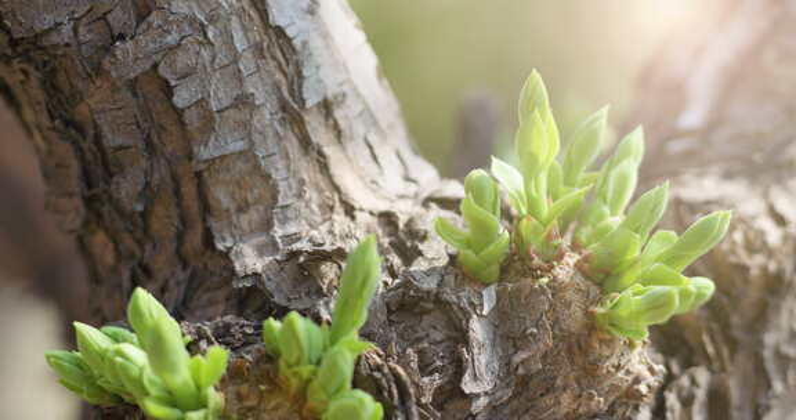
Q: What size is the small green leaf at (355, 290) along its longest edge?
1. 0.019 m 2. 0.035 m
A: 1
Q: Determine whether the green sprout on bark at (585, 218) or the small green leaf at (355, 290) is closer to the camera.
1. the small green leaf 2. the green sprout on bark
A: 1
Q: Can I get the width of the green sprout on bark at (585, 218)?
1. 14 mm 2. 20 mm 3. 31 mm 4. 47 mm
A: 4
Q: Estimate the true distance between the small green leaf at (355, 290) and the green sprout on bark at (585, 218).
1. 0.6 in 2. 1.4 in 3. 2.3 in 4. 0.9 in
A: 3
